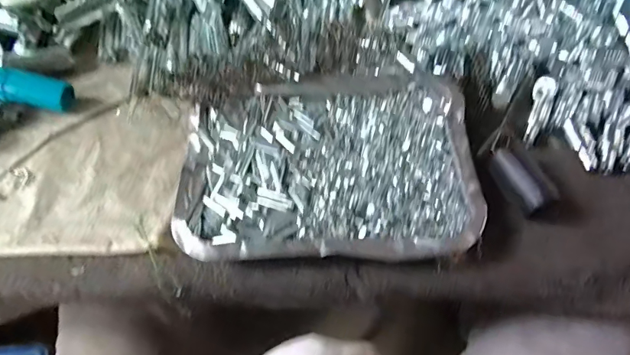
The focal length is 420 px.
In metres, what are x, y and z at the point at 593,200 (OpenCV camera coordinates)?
(0.249, 0.021, 0.369)

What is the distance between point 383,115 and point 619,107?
0.235 metres

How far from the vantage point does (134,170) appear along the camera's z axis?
0.405 m

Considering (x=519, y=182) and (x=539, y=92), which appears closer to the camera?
(x=519, y=182)

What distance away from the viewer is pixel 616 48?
1.395ft

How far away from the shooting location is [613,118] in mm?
408

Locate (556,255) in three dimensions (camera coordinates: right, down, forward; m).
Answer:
(0.198, 0.064, 0.337)

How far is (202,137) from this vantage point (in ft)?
1.296

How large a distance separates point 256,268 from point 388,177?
5.45 inches

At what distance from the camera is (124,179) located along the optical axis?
39.9 cm

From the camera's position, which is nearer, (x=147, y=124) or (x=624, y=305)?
(x=624, y=305)

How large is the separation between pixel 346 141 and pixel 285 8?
0.193 meters

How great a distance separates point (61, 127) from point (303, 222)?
0.270 m

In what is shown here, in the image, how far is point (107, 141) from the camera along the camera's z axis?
0.426 m

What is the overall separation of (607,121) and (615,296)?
6.72 inches

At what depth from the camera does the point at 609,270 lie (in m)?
0.328

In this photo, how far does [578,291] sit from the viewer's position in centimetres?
33.6

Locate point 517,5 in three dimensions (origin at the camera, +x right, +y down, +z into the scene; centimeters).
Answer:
(21.3, -17.9, 44.9)

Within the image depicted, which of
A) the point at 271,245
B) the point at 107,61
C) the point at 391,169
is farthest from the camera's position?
the point at 107,61

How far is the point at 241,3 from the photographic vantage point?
19.49 inches

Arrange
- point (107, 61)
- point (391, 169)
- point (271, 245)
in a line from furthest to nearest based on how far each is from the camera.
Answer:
1. point (107, 61)
2. point (391, 169)
3. point (271, 245)

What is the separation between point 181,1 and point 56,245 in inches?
11.72

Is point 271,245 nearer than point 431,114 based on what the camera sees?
Yes
